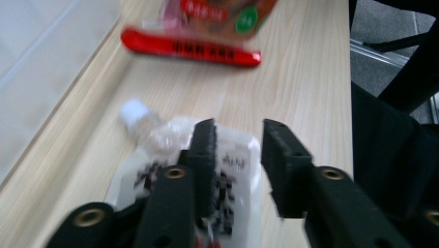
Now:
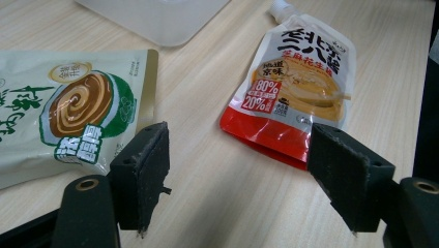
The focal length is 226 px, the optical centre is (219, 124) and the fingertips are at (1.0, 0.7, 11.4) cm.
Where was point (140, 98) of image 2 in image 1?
out of view
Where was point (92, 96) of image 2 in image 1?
out of view
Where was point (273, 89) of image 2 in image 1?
out of view
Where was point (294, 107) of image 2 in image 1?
out of view
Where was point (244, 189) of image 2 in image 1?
out of view
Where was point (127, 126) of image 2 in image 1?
out of view
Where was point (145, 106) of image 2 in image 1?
out of view
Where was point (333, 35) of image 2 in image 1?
[226, 138]
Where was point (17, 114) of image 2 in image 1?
out of view
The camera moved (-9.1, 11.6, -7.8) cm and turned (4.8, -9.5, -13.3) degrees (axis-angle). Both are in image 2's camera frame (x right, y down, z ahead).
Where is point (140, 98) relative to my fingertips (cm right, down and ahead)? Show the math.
Same point in image 1: out of view, so can't triangulate
Depth by eye: about 16.5 cm
Right of the camera = (x - centre x) * depth / focal length = (140 - 219) * 16.5 / 226 = -5.8 cm
Down from the camera = (y - centre y) * depth / focal length = (98 - 124) * 16.5 / 226 = -1.9 cm
From the fingertips = (right, down, depth) - fingertips = (-5.8, -1.9, 16.5) - (1.0, 0.7, 11.4) = (-6.8, -2.6, 5.1) cm
Between the fingers? no
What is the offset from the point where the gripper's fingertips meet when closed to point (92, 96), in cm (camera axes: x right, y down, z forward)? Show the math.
Same point in image 1: out of view, so can't triangulate
Depth by eye: about 15.0 cm
Right of the camera = (x - centre x) * depth / focal length = (92 - 219) * 15.0 / 226 = -8.4 cm
Down from the camera = (y - centre y) * depth / focal length = (96 - 124) * 15.0 / 226 = -1.9 cm
From the fingertips = (right, down, depth) - fingertips = (-8.4, -1.9, 15.0) - (1.0, 0.7, 11.4) = (-9.4, -2.6, 3.6) cm
Between the fingers? no
